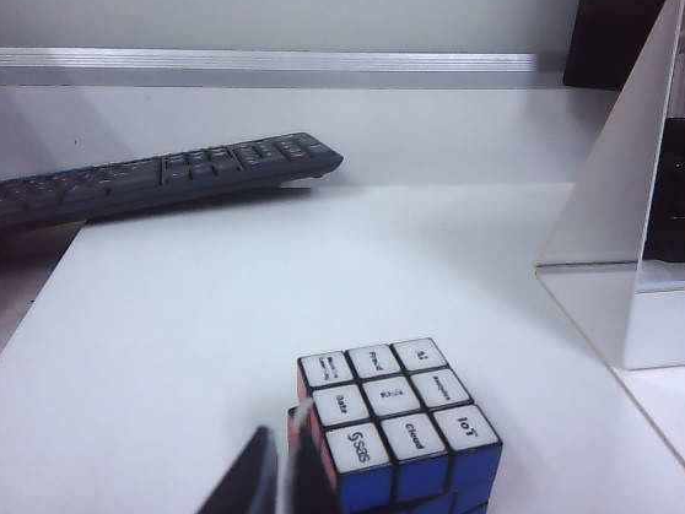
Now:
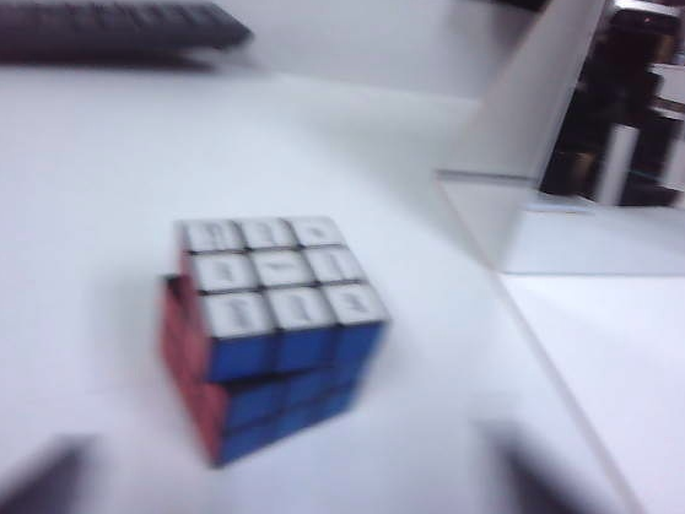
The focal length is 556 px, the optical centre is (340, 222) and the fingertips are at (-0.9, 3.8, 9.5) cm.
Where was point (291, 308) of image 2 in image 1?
[405, 437]
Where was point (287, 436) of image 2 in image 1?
out of view
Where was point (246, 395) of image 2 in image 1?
out of view
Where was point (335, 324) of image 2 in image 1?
[448, 451]
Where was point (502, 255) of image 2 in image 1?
[618, 350]
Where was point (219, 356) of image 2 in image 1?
[345, 491]
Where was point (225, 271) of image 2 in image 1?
[340, 404]
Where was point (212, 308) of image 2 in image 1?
[333, 443]
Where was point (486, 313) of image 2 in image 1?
[609, 416]
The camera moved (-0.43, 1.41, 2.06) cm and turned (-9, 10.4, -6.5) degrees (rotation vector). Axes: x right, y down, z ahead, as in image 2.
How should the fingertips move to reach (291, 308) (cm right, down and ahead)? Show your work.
In image 1: (405, 437)
Lens distortion: small
With the camera's turn undone = (405, 437) rotated by (9, -10.4, 6.5) degrees = (284, 341)
Disparity in y = 341 - 308 = 33 px
Pixels from centre = 341 - 222 = 119 px
Depth = (focal length * move down - pixels from centre * move ahead) / disparity = (556 * 1.41 - 119 * 2.06) / 33 = (783.96 - 245.14) / 33 = 538.82 / 33 = 16.3 cm
Right of the camera = (x - centre x) * depth / focal length = (291 - 340) * 16.3 / 556 = -1.4 cm
Down from the camera = (y - centre y) * depth / focal length = (308 - 222) * 16.3 / 556 = 2.5 cm
Offset = (right, down, depth) - fingertips = (-1.4, 2.5, 16.3) - (-0.9, 3.8, 9.5) = (-0.5, -1.3, 6.8) cm
Would closing now pinch that exact spot? no
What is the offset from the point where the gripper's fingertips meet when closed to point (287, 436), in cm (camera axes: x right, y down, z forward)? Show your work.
In image 1: out of view, so can't triangulate
Depth by eye: about 19.7 cm
Right of the camera = (x - centre x) * depth / focal length = (287 - 340) * 19.7 / 556 = -1.9 cm
Down from the camera = (y - centre y) * depth / focal length = (436 - 222) * 19.7 / 556 = 7.6 cm
Offset = (right, down, depth) - fingertips = (-1.9, 7.6, 19.7) - (-0.9, 3.8, 9.5) = (-1.0, 3.8, 10.2) cm
Would closing now pinch that exact spot? no
